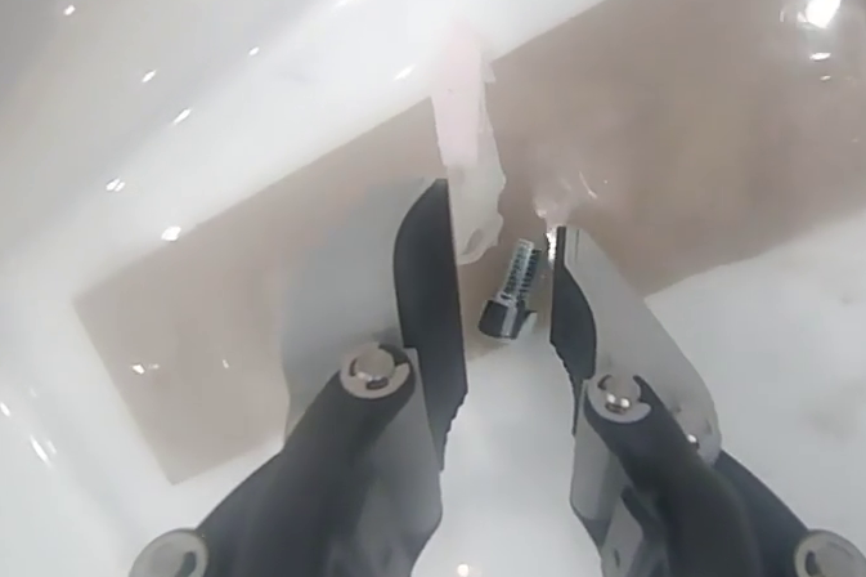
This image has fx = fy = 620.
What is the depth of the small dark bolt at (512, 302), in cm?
13.8
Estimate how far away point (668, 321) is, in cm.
13.7
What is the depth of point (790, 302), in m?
0.132
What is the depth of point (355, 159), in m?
0.147
